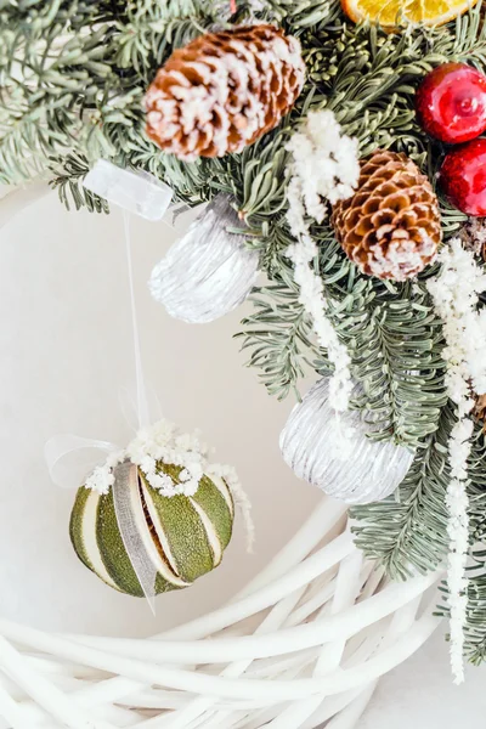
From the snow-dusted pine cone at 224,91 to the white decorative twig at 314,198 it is 4.8 centimeters.
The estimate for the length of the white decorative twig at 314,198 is 9.4 centimeters.
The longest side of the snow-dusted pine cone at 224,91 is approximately 5.1 centimeters.
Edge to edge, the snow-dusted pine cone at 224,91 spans 3.4 centimeters.
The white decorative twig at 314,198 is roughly 2.1 centimeters across.
